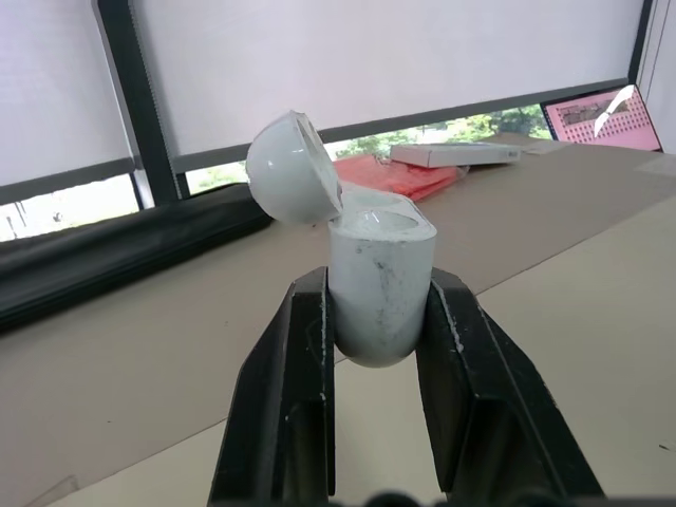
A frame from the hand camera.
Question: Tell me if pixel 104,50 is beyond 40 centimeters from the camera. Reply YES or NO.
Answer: YES

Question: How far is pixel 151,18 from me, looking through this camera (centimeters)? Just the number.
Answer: 63.0

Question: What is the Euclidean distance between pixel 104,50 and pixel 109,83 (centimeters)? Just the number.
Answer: 5.1

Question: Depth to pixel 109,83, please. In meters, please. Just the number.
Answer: 0.653

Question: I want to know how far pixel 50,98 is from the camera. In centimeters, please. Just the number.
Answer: 62.0

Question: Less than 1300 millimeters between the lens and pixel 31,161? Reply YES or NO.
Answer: YES

